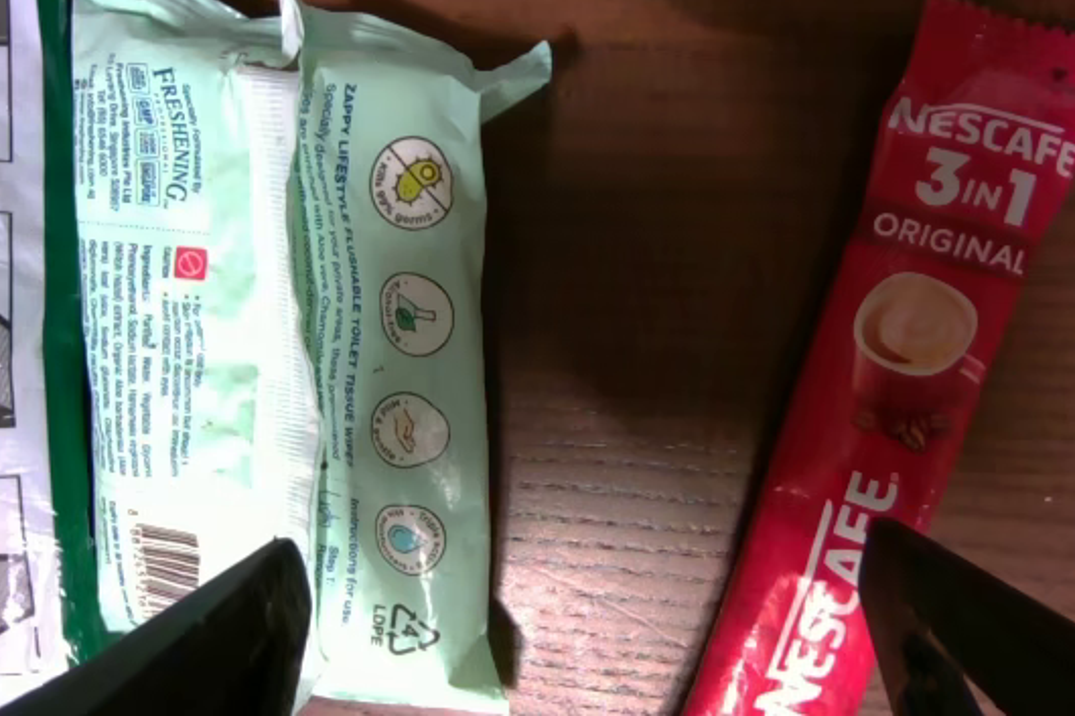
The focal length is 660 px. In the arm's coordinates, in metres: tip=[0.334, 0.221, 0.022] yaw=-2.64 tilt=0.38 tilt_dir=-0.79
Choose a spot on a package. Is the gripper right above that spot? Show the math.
Package: at (994, 108)
Spot straight below the gripper: (586, 519)
Error right in the picture ≈ 0.065 m
Error up in the picture ≈ 0.073 m
Picture right, in the arm's axes = (cos(yaw), sin(yaw)) = (cos(-2.64), sin(-2.64)) = (-0.877, -0.481)
Picture up, in the arm's axes = (-sin(yaw), cos(yaw)) = (0.481, -0.877)
Move = error right · picture right + error up · picture up = 0.065 · (-0.877, -0.481) + 0.073 · (0.481, -0.877) = (-0.022, -0.095) m
Target = tip + move = (0.334, 0.221) + (-0.022, -0.095) = (0.312, 0.126) m
Distance to move = √((-0.022)² + (-0.095)²) = 0.098 m
Lined up (within 0.02 m)? 0.098 ≥ 0.02, so no
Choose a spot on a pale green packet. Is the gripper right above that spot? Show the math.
Pale green packet: at (396, 96)
Spot straight below the gripper: (586, 519)
Error right in the picture ≈ -0.024 m
Error up in the picture ≈ 0.070 m
Picture right, in the arm's axes = (cos(yaw), sin(yaw)) = (cos(-2.64), sin(-2.64)) = (-0.877, -0.481)
Picture up, in the arm's axes = (-sin(yaw), cos(yaw)) = (0.481, -0.877)
Move = error right · picture right + error up · picture up = -0.024 · (-0.877, -0.481) + 0.070 · (0.481, -0.877) = (0.055, -0.050) m
Target = tip + move = (0.334, 0.221) + (0.055, -0.050) = (0.389, 0.171) m
Distance to move = √(0.055² + (-0.050)²) = 0.074 m
Lined up (within 0.02 m)? 0.074 ≥ 0.02, so no
